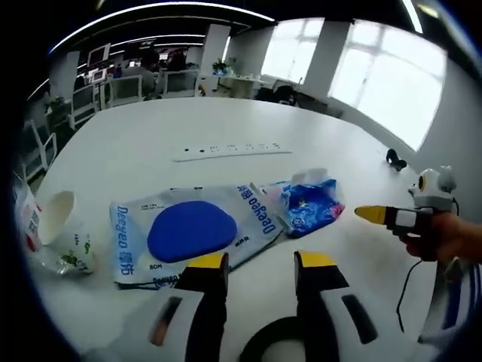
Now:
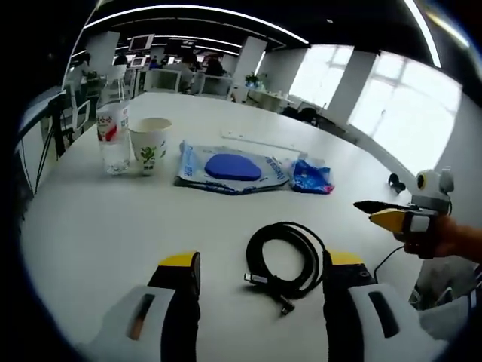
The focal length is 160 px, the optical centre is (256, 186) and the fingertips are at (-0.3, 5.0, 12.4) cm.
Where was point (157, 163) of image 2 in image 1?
[89, 259]
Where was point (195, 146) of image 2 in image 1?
[130, 204]
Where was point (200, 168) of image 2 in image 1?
[144, 249]
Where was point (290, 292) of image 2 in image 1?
out of view
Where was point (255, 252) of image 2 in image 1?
out of view
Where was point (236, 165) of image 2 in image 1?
[195, 225]
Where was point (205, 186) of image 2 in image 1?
[156, 286]
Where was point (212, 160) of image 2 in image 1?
[157, 225]
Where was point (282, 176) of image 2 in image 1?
[271, 225]
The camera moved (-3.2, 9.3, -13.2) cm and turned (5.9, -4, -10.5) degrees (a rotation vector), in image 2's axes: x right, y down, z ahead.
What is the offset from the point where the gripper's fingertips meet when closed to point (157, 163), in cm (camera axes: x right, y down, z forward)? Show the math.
In image 1: (89, 259)
Lens distortion: too large to triangulate
Depth by eye ≈ 22.0 cm
Right of the camera ≈ -15.9 cm
Down from the camera ≈ -3.7 cm
Offset = (right, down, depth) - fingertips = (-15.9, -3.7, 22.0) - (-0.3, 5.0, 12.4) = (-15.6, -8.7, 9.6) cm
If I closed now, would that point be between the fingertips? no
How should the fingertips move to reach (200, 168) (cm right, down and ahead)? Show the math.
In image 1: (144, 249)
Lens distortion: too large to triangulate
Depth by eye ≈ 27.4 cm
Right of the camera ≈ -10.0 cm
Down from the camera ≈ -3.2 cm
Offset = (right, down, depth) - fingertips = (-10.0, -3.2, 27.4) - (-0.3, 5.0, 12.4) = (-9.7, -8.2, 15.0) cm
If I closed now, would that point be between the fingertips? no
